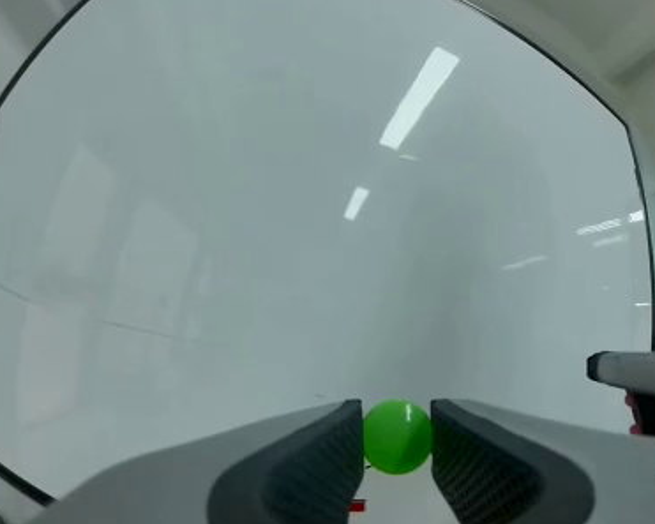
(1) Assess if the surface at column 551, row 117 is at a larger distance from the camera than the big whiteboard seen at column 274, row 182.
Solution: Yes.
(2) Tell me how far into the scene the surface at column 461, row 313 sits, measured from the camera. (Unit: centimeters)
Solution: The depth is 24.5 cm.
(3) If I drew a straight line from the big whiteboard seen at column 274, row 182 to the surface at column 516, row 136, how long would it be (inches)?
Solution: Estimated: 13.3 in.
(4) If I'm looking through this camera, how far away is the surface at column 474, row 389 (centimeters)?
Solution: Looks like 23.0 cm.
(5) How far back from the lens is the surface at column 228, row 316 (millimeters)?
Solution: Its depth is about 226 mm.
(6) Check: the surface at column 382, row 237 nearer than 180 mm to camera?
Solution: No.
